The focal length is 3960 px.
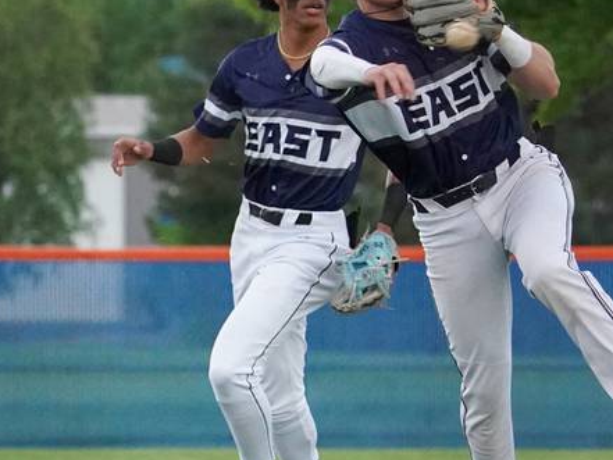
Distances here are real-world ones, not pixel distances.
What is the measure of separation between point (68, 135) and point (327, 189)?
201 ft

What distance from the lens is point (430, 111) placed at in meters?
12.6

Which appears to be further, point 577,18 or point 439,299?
point 577,18

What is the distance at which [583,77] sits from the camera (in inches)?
1340

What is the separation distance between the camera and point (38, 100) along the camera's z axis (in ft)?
242

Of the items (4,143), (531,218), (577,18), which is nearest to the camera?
(531,218)

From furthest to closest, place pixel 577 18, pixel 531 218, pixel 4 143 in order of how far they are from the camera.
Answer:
1. pixel 4 143
2. pixel 577 18
3. pixel 531 218

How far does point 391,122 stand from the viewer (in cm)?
1272

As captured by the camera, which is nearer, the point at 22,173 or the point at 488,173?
the point at 488,173

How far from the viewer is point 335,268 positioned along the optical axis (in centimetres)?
1423

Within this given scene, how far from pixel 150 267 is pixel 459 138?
40.6 feet

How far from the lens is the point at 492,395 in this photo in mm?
13123

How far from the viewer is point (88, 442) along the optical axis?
2468 centimetres

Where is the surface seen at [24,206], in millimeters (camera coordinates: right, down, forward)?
(-5299, -444, 74407)

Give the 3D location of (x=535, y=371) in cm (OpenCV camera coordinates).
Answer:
(141, 87, 2435)

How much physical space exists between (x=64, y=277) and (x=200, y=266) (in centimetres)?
86

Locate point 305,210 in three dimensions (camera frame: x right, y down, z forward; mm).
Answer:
(-5, -70, 14252)

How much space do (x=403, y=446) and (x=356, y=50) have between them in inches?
468

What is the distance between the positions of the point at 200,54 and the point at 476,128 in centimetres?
6478

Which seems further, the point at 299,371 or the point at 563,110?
the point at 563,110

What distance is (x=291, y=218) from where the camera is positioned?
1423 centimetres

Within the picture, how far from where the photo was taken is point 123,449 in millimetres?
24640

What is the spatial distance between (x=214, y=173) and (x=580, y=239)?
9.59 m
